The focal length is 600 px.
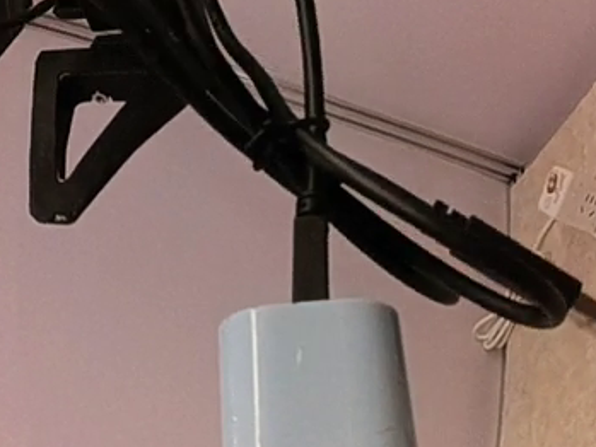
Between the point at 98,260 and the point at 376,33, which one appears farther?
the point at 376,33

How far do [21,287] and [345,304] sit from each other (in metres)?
0.78

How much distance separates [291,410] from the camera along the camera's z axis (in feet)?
0.26

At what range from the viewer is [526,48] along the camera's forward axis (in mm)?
865

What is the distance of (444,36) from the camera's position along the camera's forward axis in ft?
2.92

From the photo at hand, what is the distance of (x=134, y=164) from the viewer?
2.983 ft

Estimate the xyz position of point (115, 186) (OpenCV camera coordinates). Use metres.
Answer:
(-0.275, -0.054, 0.880)

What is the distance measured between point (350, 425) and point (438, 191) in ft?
3.19

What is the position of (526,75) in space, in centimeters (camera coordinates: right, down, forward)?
(36.9, -23.8, 90.8)

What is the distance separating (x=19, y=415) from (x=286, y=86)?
697 mm

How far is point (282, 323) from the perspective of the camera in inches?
3.36

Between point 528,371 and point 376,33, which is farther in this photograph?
point 376,33

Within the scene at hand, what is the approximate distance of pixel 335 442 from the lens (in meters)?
0.08

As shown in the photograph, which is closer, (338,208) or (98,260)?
(338,208)

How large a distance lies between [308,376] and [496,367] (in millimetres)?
845

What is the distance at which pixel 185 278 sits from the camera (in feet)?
2.71

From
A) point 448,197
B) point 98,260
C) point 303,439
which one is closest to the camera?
point 303,439

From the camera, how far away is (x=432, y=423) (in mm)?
785

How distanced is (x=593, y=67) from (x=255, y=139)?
2.957ft

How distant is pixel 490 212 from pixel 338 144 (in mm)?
291

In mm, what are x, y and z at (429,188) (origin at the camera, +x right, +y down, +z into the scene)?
(225, -60, 1020)

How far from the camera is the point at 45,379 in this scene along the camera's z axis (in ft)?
2.31

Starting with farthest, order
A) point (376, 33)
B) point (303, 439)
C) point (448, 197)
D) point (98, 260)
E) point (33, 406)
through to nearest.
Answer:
point (448, 197) → point (376, 33) → point (98, 260) → point (33, 406) → point (303, 439)
